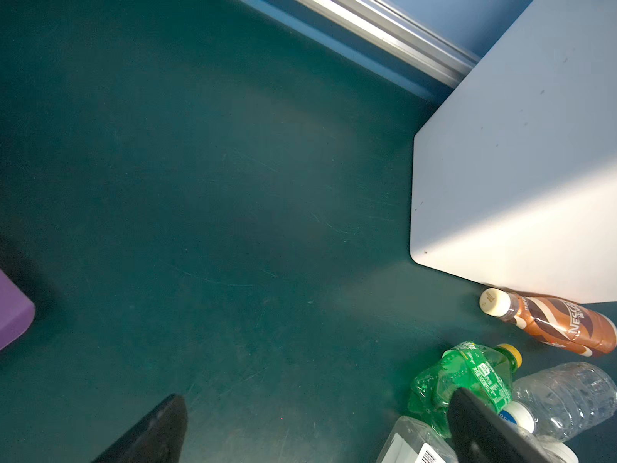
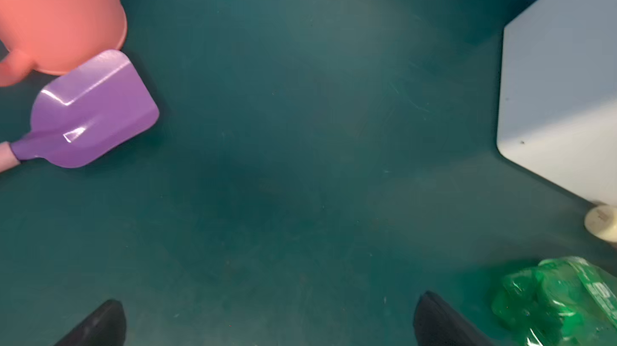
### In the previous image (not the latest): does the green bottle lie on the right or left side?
right

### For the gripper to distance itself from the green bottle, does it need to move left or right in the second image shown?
left

